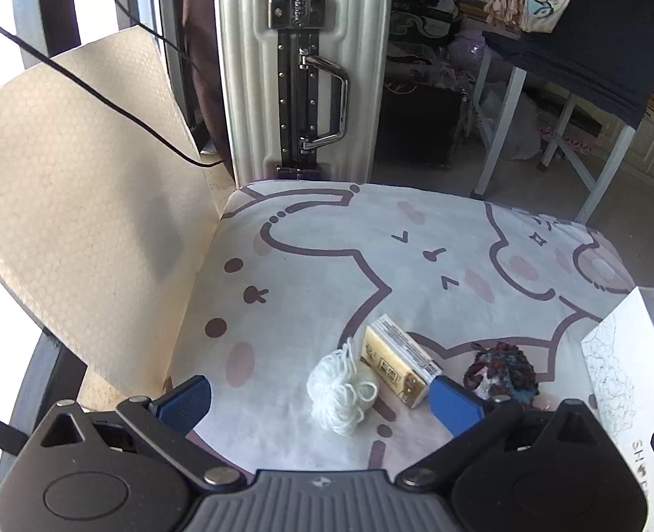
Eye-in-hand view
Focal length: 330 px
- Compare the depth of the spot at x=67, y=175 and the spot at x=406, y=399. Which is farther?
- the spot at x=406, y=399
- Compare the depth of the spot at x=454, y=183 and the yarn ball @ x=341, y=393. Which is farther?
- the spot at x=454, y=183
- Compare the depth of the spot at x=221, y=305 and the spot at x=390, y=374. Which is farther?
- the spot at x=221, y=305
